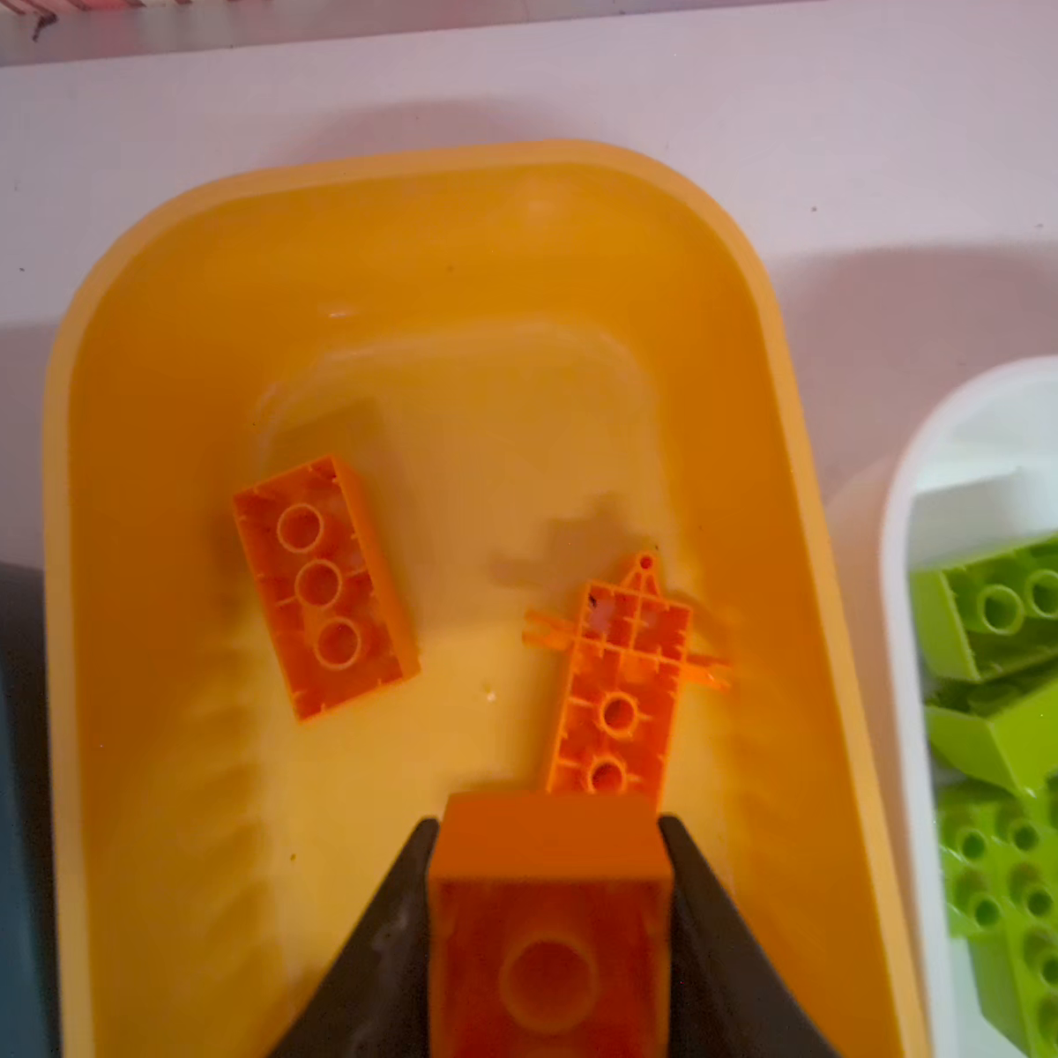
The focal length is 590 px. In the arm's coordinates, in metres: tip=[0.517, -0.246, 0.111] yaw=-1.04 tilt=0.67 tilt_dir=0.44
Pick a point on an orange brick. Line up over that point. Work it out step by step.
Orange brick: at (547, 951)
Where the gripper would land: (543, 861)
Gap right in the picture ≈ -0.002 m
Gap up in the picture ≈ -0.003 m
Picture right, in the arm's axes = (cos(yaw), sin(yaw)) = (cos(-1.04), sin(-1.04)) = (0.506, -0.862)
Picture up, in the arm's axes = (-sin(yaw), cos(yaw)) = (0.862, 0.506)
Move = gap right * picture right + gap up * picture up = -0.002 * (0.506, -0.862) + (-0.003) * (0.862, 0.506) = (-0.004, 0.000) m
New position = tip + move = (0.517, -0.246) + (-0.004, 0.000) = (0.513, -0.246) m
Distance to move = sqrt((-0.004)^2 + 0.000^2) = 0.004 m
Lined up to begin with (within 0.02 m)? 0.004 < 0.02, so yes
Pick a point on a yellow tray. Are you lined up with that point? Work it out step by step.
Yellow tray: at (154, 826)
Where the gripper would land: (543, 861)
Gap right in the picture ≈ -0.084 m
Gap up in the picture ≈ -0.005 m, ignoring height (the point only appears above the landing spot because of the viewpoint)
Picture right, in the arm's axes = (cos(yaw), sin(yaw)) = (cos(-1.04), sin(-1.04)) = (0.506, -0.862)
Picture up, in the arm's axes = (-sin(yaw), cos(yaw)) = (0.862, 0.506)
Move = gap right * picture right + gap up * picture up = -0.084 * (0.506, -0.862) + (-0.005) * (0.862, 0.506) = (-0.047, 0.070) m
New position = tip + move = (0.517, -0.246) + (-0.047, 0.070) = (0.470, -0.176) m
Distance to move = sqrt((-0.047)^2 + 0.070^2) = 0.084 m
Lined up (within 0.02 m)? 0.084 >= 0.02, so no
